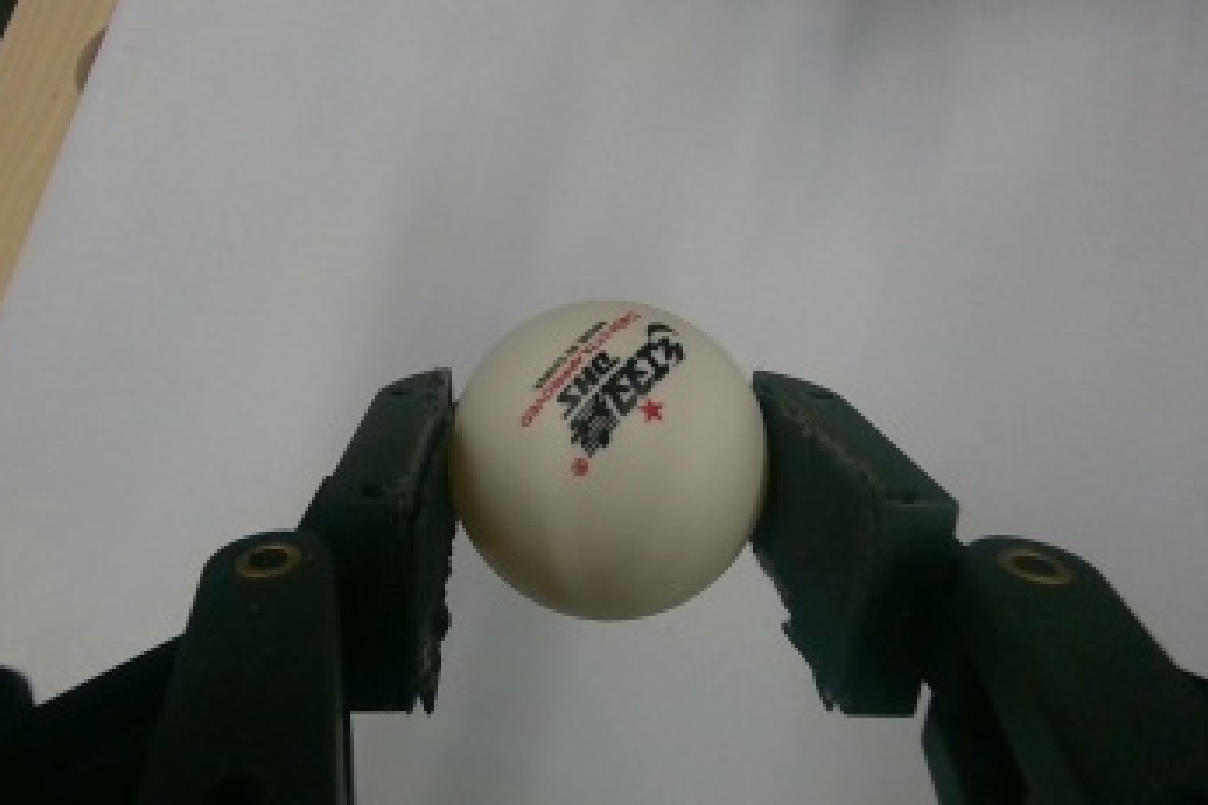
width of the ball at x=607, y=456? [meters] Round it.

about 0.03 m

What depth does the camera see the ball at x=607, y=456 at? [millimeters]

about 75 mm

